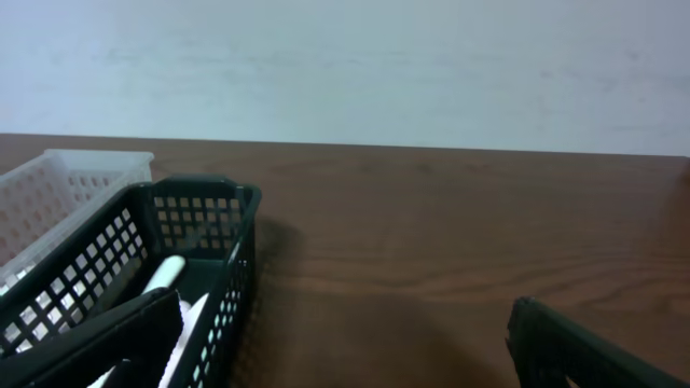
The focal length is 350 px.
Can you tell me whether the surface at column 639, row 23 or the surface at column 163, row 309 is closer to the camera? Answer: surface at column 163, row 309
which one is more distant the surface at column 384, row 149 or the surface at column 598, row 289 Answer: surface at column 384, row 149
which is nearer, the surface at column 430, row 333 or the surface at column 176, row 245 Answer: surface at column 430, row 333
I want to know how far the surface at column 598, row 289 is from the surface at column 176, row 245. (in inches) Answer: 16.3
